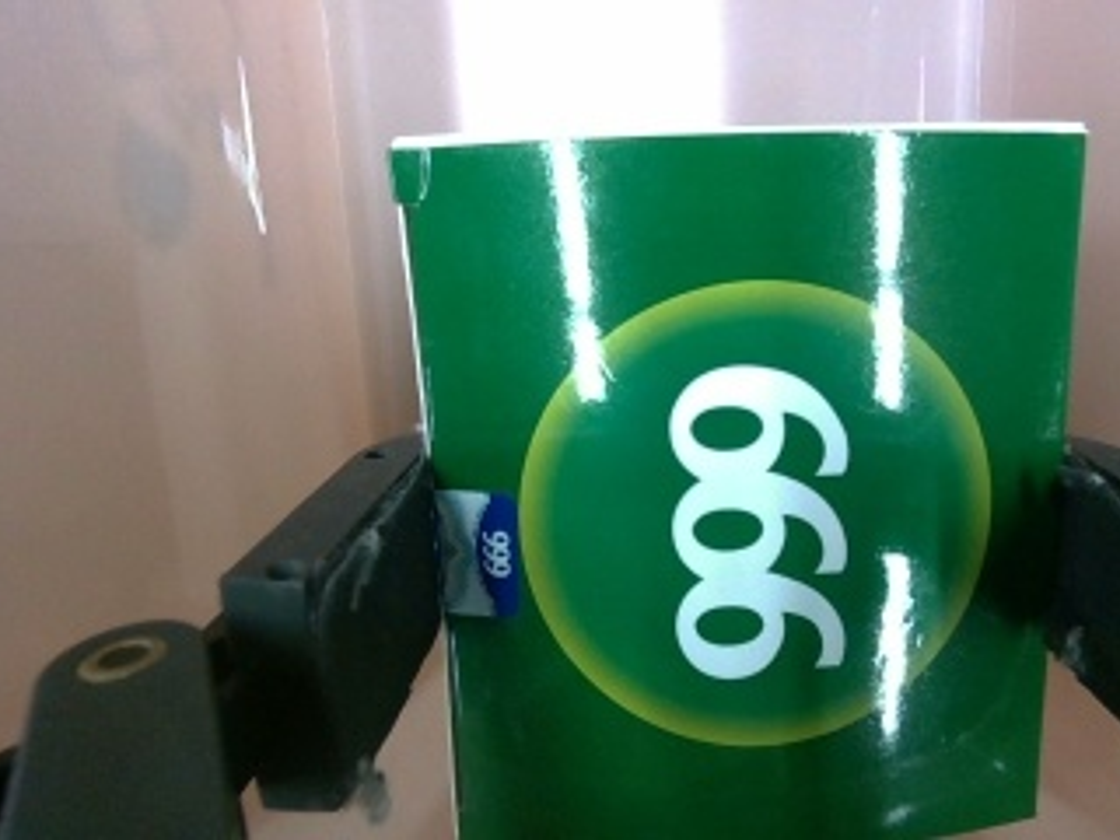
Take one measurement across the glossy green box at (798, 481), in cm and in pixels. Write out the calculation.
Actual span ≈ 7.0 cm
Edge pixels: (441, 484), (1050, 480)
Apparent span = √((1050 − 441)² + (484 − 480)²) = 609 px
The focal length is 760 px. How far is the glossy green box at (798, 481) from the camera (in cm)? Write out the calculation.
Depth = focal length × actual span ÷ apparent span = 760 × 7.0 ÷ 609 = 8.7 cm
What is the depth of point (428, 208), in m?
0.08
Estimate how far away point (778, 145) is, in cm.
7.7
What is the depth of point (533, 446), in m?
0.08
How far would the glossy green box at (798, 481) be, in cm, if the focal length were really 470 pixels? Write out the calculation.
Depth = focal length × actual span ÷ apparent span = 470 × 7.0 ÷ 609 = 5.4 cm
